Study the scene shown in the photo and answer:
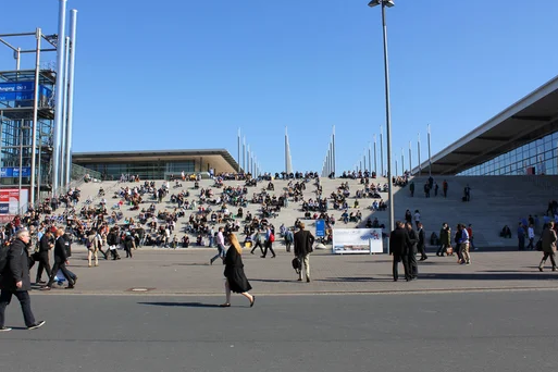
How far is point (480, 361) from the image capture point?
588 centimetres

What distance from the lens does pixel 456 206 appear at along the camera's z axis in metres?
41.5

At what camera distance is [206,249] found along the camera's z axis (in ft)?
111

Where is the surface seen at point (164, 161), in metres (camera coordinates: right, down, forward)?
(-15.60, -3.34, 70.92)

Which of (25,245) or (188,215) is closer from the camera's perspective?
(25,245)

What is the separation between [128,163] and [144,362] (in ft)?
225

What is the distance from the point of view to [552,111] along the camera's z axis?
44.9m

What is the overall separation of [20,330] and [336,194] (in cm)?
3698

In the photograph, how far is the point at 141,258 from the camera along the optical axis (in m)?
26.5

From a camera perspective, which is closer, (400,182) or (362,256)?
(362,256)

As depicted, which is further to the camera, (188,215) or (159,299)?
(188,215)

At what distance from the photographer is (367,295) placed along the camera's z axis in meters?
11.8

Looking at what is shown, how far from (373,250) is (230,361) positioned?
21395 mm

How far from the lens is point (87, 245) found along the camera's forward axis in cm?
2160

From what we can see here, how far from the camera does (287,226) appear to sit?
126 feet

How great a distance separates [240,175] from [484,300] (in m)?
42.2

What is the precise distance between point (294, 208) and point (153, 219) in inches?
436

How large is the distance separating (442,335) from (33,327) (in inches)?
235

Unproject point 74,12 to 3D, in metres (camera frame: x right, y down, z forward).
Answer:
(-20.92, -17.74, 52.70)

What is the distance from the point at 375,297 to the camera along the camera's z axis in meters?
11.4

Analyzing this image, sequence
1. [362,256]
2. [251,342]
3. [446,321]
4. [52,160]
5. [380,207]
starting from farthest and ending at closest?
[52,160] → [380,207] → [362,256] → [446,321] → [251,342]

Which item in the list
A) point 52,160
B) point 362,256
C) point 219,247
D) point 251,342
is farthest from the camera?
point 52,160

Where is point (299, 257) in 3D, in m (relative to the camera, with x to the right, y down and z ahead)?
(0.56, 1.96, 14.42)
